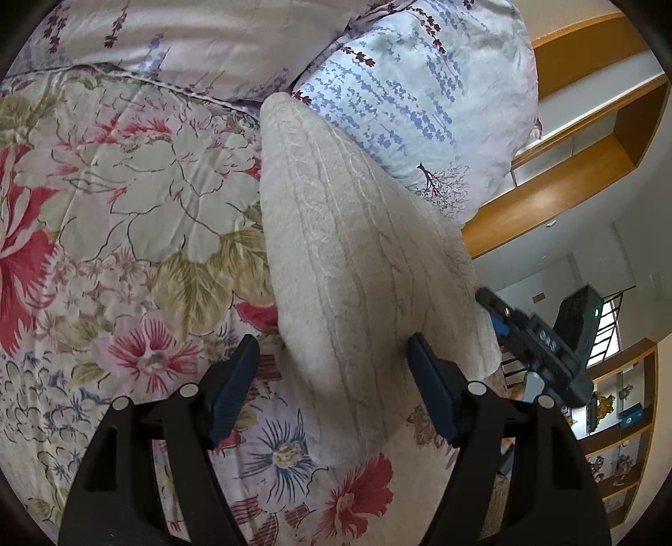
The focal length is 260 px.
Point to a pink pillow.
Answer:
[189, 38]

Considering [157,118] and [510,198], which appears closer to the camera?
[157,118]

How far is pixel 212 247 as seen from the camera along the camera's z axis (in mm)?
118

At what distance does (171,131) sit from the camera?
4.71 inches

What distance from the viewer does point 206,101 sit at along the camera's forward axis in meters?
0.15

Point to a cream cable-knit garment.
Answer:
[357, 261]

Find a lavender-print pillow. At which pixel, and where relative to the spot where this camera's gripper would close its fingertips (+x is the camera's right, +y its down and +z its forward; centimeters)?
(412, 97), offset (7.5, -20.5, 6.7)

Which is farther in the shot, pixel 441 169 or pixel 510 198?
pixel 510 198

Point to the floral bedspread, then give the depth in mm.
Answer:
(125, 201), 89 mm

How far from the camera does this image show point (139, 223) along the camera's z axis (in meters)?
0.09

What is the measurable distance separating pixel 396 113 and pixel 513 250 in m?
3.27

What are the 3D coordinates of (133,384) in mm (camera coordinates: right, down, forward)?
(-75, 41, 68)

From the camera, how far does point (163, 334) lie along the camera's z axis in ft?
0.28

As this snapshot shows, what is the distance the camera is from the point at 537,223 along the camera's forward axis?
1.16 m

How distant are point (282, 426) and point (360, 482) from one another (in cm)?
7.0

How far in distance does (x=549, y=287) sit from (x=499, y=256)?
1763 mm

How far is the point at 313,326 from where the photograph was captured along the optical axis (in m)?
0.11

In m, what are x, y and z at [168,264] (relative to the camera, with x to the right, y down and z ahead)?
(-0.074, -0.004, 0.098)

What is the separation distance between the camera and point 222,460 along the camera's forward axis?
0.08 metres

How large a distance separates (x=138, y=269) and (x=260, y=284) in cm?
6.3

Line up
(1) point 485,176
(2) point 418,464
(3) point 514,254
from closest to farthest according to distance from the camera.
(2) point 418,464 → (1) point 485,176 → (3) point 514,254
